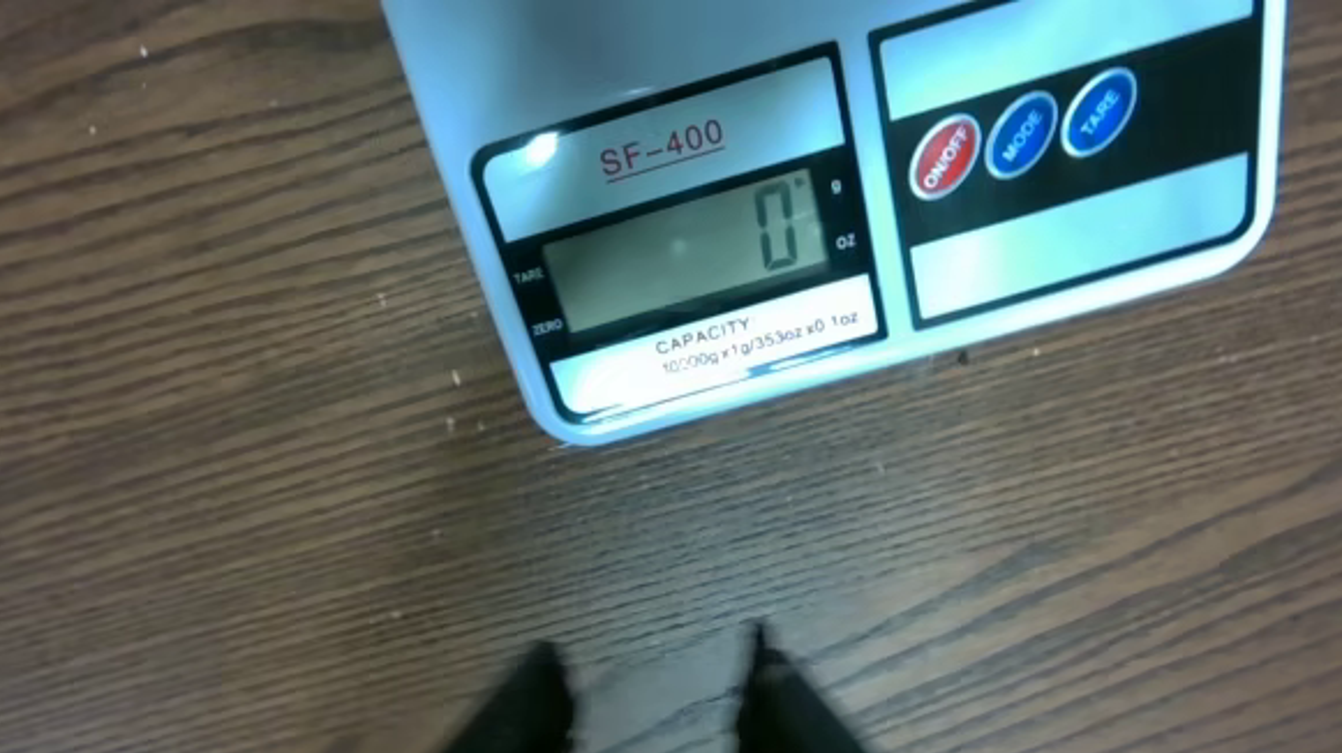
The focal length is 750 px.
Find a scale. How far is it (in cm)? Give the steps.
Pixel: (791, 192)
Opposite edges: (460, 221), (1266, 221)
Apparent size = 1266 - 460 = 806 px
Real size: about 15.6 cm
Distance = focal length * real size / apparent size = 750 * 15.6 / 806 = 14.5 cm
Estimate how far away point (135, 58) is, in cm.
14.7
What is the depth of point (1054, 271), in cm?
14.7
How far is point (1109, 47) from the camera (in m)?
0.132
